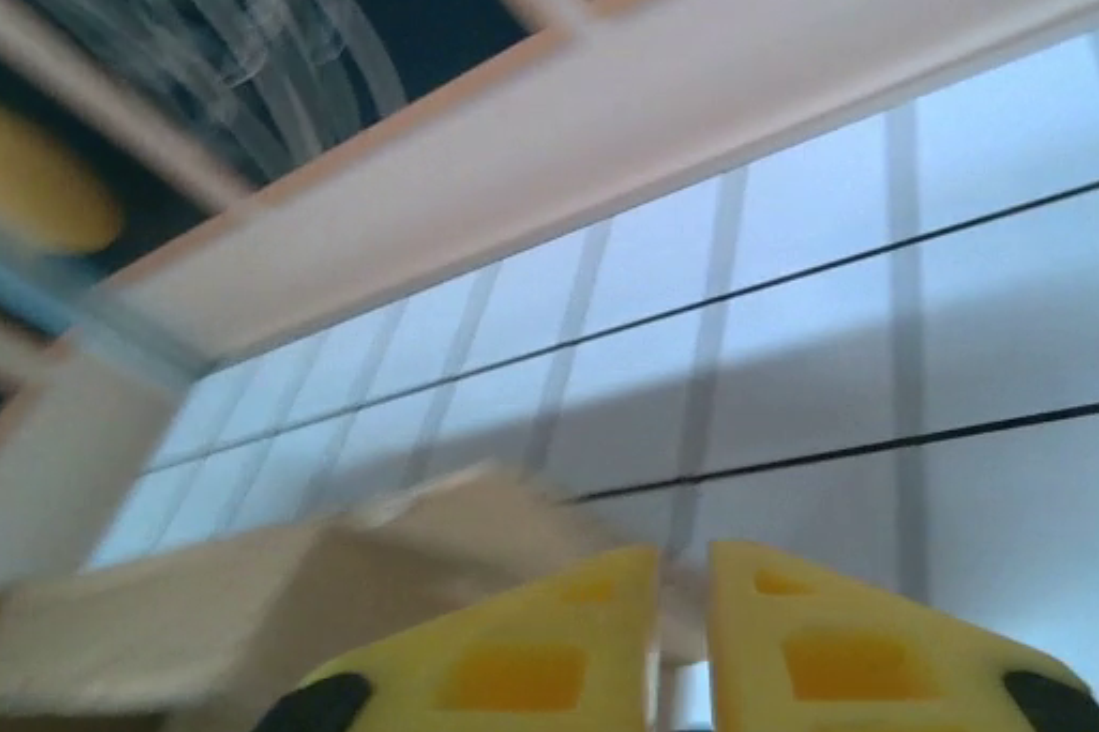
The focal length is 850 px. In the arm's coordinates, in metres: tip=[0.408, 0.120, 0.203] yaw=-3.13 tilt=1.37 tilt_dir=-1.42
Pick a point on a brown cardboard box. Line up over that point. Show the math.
Brown cardboard box: at (136, 668)
Going straight down, the gripper lands: below the picture
Error right in the picture ≈ -0.186 m
Error up in the picture ≈ 0.049 m
Picture right, in the arm's axes = (cos(yaw), sin(yaw)) = (cos(-3.13), sin(-3.13)) = (-1.000, -0.012)
Picture up, in the arm's axes = (-sin(yaw), cos(yaw)) = (0.012, -1.000)
Move = error right · picture right + error up · picture up = -0.186 · (-1.000, -0.012) + 0.049 · (0.012, -1.000) = (0.187, -0.047) m
Goal = tip + move = (0.408, 0.120) + (0.187, -0.047) = (0.595, 0.073) m
Length of the move = √(0.187² + (-0.047)²) = 0.193 m
Lined up to begin with (within 0.02 m)? 0.193 ≥ 0.02, so no
